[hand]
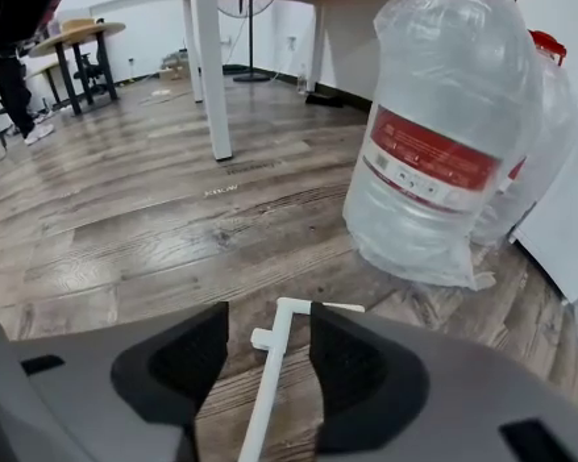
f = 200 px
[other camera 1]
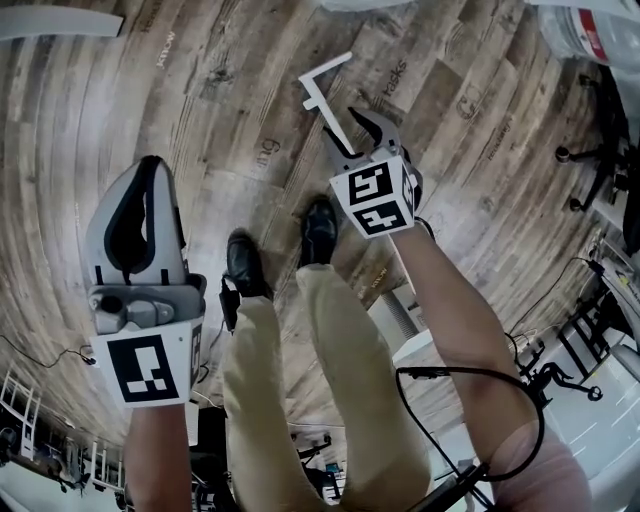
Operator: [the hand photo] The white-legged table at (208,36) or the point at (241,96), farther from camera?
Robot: The point at (241,96)
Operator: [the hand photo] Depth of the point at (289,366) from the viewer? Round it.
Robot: 10 inches
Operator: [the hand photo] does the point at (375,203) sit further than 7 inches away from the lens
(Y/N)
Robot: Y
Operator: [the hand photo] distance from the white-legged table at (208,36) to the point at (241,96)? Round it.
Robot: 39 inches
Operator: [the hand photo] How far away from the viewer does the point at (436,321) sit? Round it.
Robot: 12 inches
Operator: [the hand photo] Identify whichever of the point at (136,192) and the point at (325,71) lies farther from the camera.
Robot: The point at (325,71)
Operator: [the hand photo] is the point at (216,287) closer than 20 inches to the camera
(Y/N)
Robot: Y
